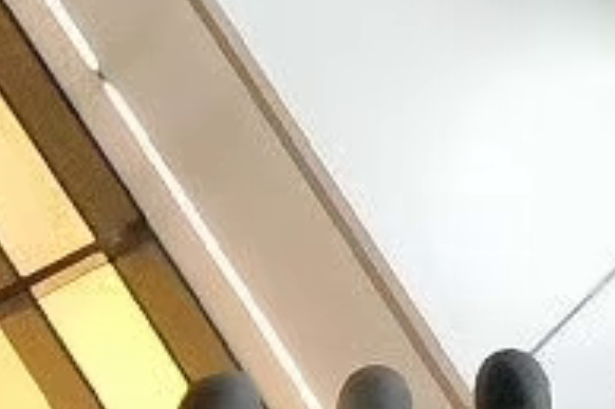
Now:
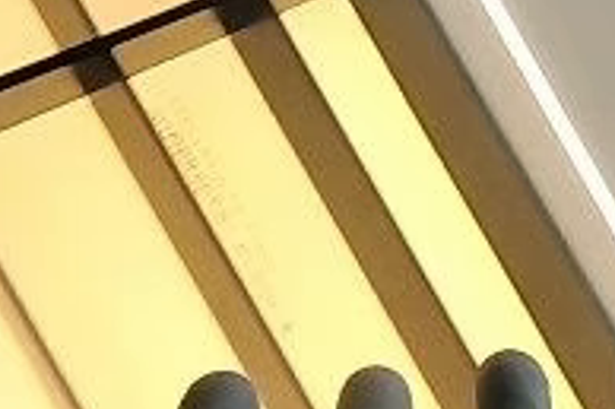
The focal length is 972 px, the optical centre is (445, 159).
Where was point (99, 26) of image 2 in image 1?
out of view
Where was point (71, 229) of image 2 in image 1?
out of view
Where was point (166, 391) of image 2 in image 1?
out of view
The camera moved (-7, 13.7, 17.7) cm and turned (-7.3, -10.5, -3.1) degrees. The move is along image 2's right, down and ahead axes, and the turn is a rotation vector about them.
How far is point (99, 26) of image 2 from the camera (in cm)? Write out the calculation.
Match in image 1: out of view, so can't triangulate
Depth ≈ 82.7 cm
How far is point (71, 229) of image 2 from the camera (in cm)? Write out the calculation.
Match in image 1: out of view, so can't triangulate
Depth ≈ 77.3 cm
